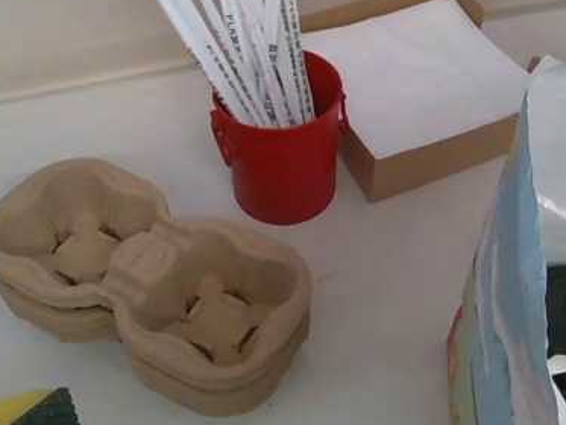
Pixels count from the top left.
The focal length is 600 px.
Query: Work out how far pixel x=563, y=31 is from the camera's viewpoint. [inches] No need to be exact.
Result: 26
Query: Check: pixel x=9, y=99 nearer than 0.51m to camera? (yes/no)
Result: No
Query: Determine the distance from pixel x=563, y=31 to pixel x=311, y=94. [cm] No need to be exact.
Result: 37
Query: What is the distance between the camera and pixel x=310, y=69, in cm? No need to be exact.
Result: 48
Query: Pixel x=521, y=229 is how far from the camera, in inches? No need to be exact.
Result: 8
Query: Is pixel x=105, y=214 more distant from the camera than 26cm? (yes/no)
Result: Yes
